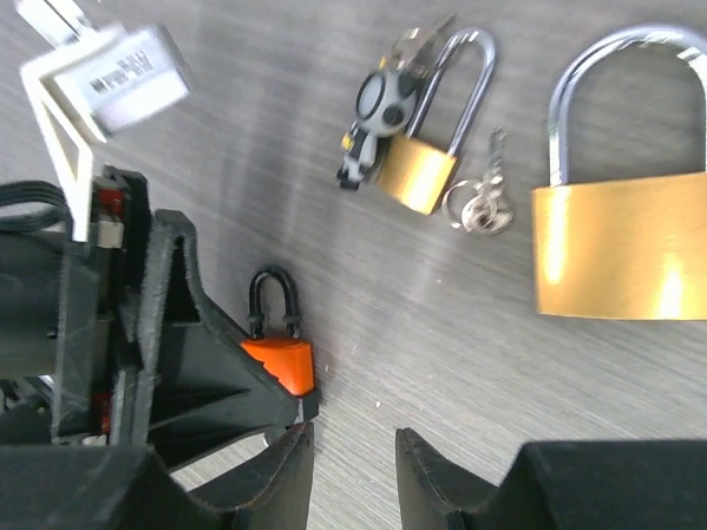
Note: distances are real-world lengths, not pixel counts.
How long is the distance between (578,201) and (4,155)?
451 millimetres

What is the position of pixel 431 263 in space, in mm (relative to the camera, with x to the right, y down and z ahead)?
(38, -1, 227)

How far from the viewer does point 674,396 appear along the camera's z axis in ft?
0.636

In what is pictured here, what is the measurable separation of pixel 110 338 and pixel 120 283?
2.0 centimetres

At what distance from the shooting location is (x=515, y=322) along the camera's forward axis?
21.8 centimetres

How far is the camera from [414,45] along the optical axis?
0.610ft

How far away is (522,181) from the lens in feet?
0.617

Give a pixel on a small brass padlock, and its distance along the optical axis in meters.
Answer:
[416, 174], 0.200 meters

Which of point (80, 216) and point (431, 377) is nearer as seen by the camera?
point (80, 216)

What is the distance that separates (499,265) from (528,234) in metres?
0.020

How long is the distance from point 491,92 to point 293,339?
7.09 inches

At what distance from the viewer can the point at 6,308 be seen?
0.159 m

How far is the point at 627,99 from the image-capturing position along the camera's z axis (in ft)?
0.517

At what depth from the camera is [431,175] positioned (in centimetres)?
19.7

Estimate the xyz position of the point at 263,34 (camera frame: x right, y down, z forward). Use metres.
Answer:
(-0.042, -0.109, 0.219)

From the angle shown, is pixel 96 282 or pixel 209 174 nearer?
pixel 96 282

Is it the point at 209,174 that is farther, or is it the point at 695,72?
the point at 209,174

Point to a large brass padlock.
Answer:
[627, 242]

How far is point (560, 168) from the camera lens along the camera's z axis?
0.175 metres
